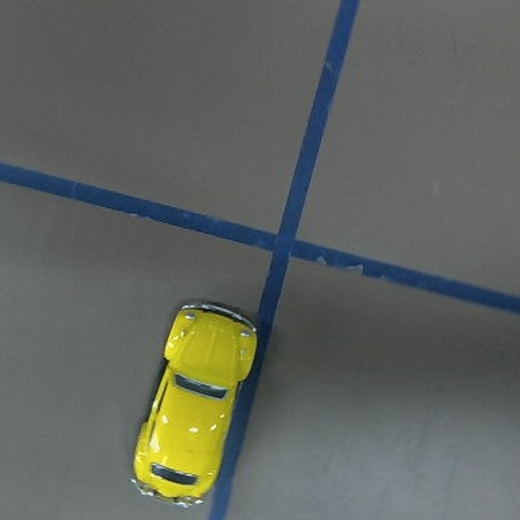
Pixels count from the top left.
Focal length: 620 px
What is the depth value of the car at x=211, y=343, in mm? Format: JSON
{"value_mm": 317}
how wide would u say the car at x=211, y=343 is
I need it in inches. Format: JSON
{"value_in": 1.6}
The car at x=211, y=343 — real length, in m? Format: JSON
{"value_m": 0.111}
